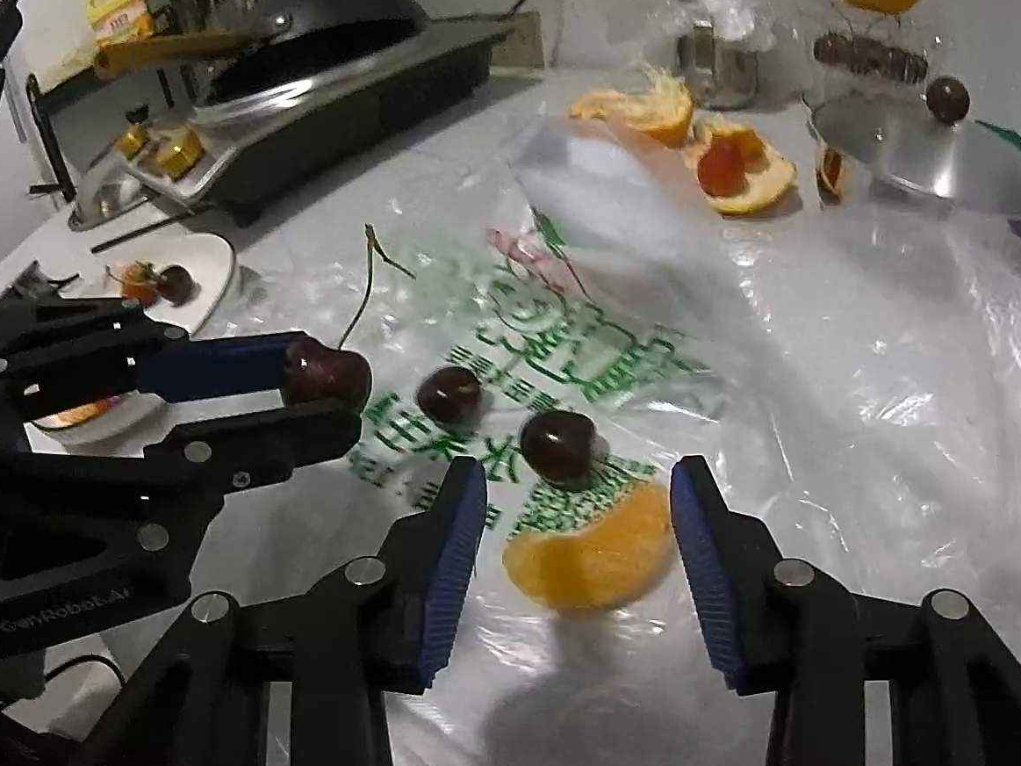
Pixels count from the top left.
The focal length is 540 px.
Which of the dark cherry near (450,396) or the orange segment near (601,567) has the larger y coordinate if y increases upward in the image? the dark cherry
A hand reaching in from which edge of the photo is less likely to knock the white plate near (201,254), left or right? right
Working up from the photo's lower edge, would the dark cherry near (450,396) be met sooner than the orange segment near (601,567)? no
